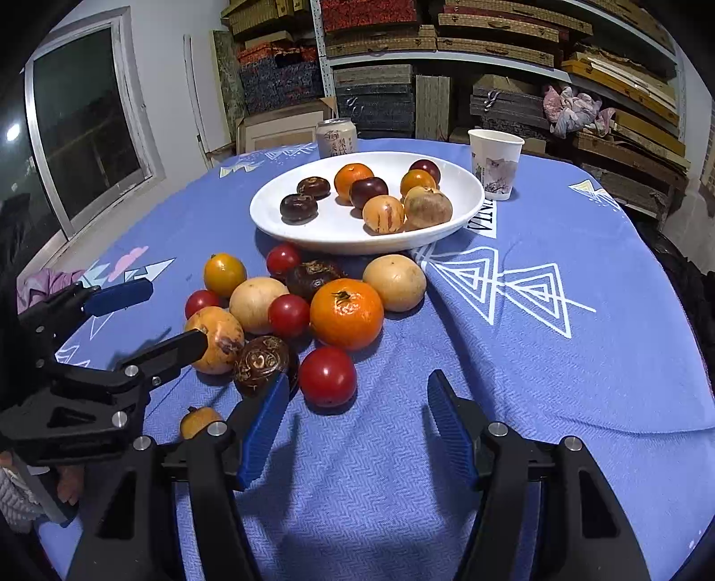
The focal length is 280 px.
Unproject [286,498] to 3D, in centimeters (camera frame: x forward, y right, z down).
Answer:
(10.8, -3.6, 9.6)

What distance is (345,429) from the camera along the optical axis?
0.134 m

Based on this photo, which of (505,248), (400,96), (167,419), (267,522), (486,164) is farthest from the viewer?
(400,96)

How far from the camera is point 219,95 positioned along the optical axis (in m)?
1.099

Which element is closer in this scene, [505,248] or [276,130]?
[505,248]

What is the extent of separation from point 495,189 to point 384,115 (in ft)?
3.727

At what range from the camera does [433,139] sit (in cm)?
113.1

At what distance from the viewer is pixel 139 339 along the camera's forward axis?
196 mm

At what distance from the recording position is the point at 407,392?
5.70 inches

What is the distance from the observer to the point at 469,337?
6.10 inches

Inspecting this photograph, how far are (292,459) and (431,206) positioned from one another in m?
0.208

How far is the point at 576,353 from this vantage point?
0.140 meters

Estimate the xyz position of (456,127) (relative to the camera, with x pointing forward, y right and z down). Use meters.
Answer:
(1.117, 0.486, -0.896)

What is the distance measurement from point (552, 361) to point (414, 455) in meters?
0.104

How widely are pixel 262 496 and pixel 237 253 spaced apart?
0.766ft

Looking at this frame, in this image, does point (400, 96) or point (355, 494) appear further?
point (400, 96)

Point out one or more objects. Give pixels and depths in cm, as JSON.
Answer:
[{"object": "red tomato", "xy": [327, 376], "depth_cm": 13.1}]

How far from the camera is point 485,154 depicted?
10.41 inches
